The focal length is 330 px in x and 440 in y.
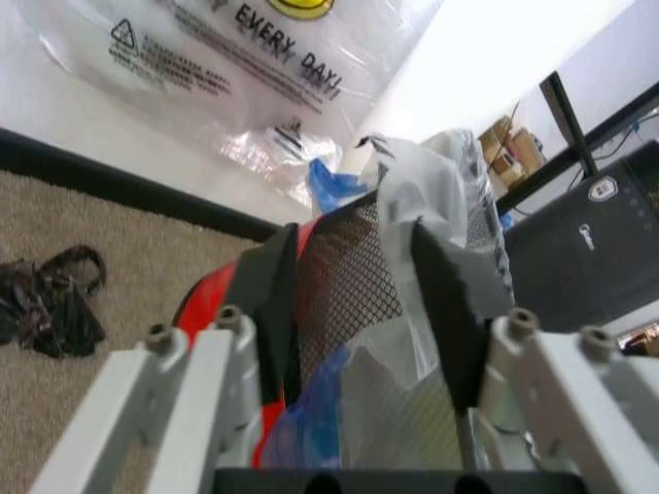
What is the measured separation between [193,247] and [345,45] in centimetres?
36.3

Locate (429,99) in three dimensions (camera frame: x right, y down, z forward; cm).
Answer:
(16.6, -18.3, 54.5)

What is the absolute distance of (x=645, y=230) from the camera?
0.601 meters

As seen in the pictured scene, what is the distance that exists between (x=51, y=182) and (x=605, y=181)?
940 mm

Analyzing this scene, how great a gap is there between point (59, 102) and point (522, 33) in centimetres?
62.4

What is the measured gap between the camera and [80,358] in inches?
15.69

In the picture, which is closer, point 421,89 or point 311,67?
point 311,67

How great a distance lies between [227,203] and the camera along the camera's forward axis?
58.3 cm

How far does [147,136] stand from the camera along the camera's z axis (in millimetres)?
438

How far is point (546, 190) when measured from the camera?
1.455 meters

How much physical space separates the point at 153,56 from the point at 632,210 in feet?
2.605

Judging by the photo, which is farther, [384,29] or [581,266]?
[581,266]

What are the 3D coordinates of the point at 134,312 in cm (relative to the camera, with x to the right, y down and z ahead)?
(-27.1, 6.7, 46.4)

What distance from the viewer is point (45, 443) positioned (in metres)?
0.350

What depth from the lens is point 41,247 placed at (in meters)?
0.411

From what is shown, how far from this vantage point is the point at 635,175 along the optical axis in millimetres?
627

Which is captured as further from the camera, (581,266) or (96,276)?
(581,266)

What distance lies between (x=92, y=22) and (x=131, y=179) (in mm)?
225

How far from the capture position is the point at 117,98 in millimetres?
326

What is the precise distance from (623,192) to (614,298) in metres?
0.154

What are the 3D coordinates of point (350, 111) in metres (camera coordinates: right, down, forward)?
(0.029, -0.130, 0.424)
